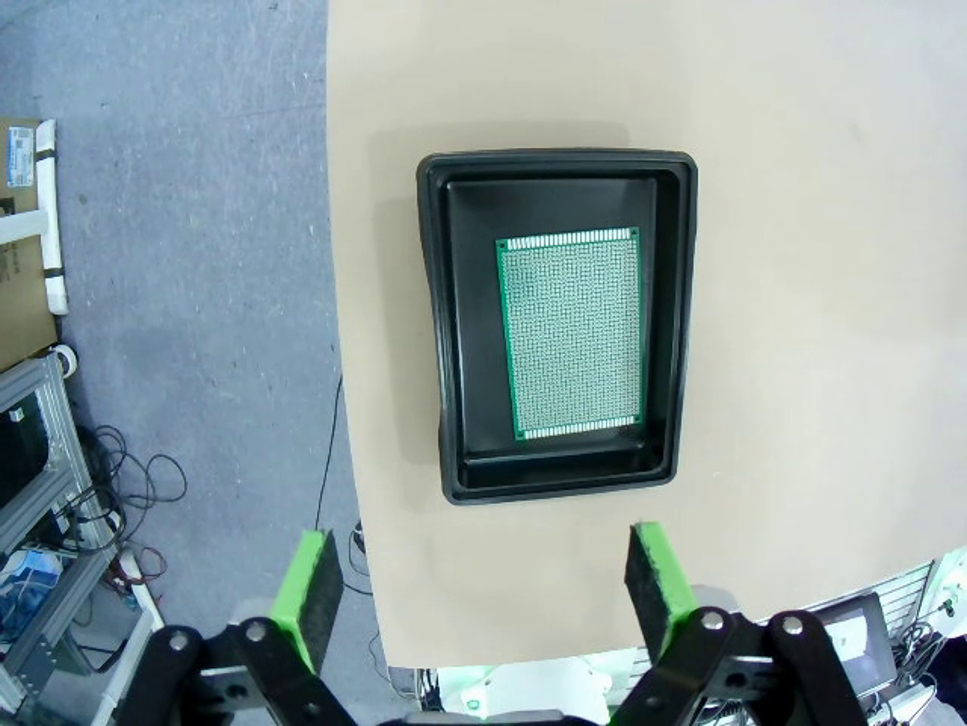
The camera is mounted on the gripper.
60mm wide hole, the inner tray at (481, 197) pass or not
(yes/no)
No.
Could you estimate how far the inner tray at (481, 197) is from the camera, in mm?
About 272mm.
